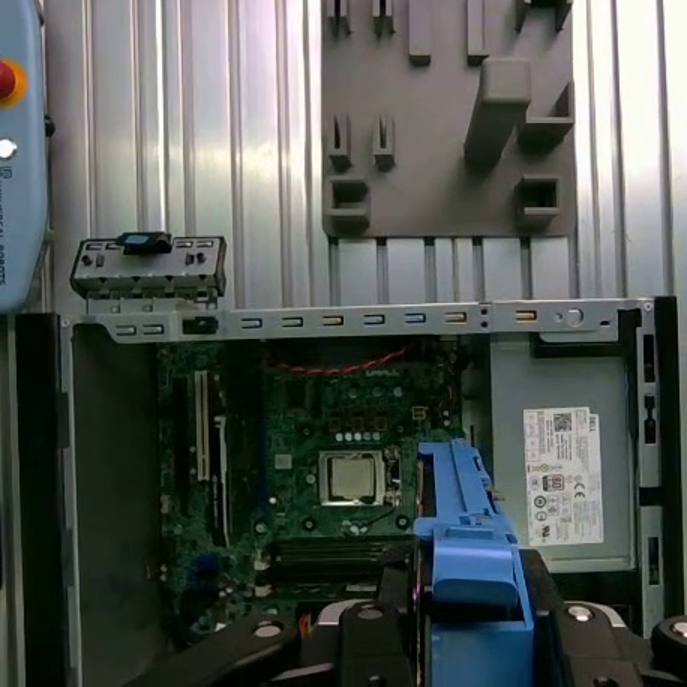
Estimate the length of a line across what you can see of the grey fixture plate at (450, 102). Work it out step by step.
Actual span: about 20.0 cm
Opposite edges: (323, 106), (573, 100)
Span in pixels = sqrt((573 - 323)^2 + (106 - 100)^2) = 250 px
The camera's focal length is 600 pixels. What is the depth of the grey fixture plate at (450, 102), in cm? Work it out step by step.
Distance from the camera = focal length * actual span / span in pixels = 600 * 20.0 / 250 = 48.0 cm
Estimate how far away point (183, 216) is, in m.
0.49
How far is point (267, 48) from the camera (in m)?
0.49
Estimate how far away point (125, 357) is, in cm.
41.1
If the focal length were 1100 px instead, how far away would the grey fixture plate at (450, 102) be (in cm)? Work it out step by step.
Distance from the camera = focal length * actual span / span in pixels = 1100 * 20.0 / 250 = 88.0 cm
